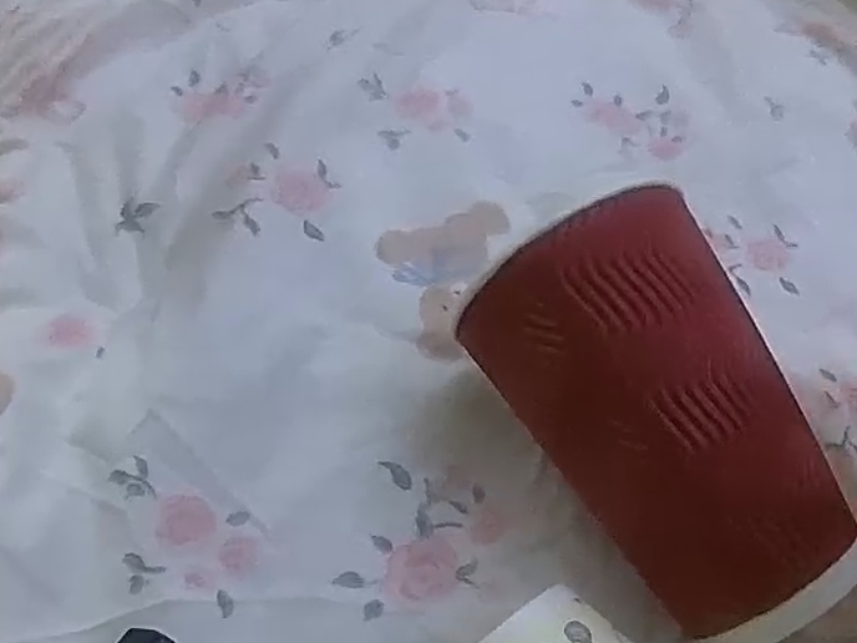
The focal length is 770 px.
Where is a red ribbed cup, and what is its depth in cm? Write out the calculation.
Position in the image: (617, 338)
Endpoints: (546, 228), (788, 631)
Apparent size = √((788 - 546)² + (631 - 228)²) = 470 px
Physical size ≈ 12.6 cm
Depth = focal length · physical size / apparent size = 770 · 12.6 / 470 = 20.6 cm
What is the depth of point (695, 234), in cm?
21.5
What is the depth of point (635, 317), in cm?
20.1
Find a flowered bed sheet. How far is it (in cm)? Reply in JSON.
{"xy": [340, 29], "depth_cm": 32.2}
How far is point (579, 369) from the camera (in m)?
0.20
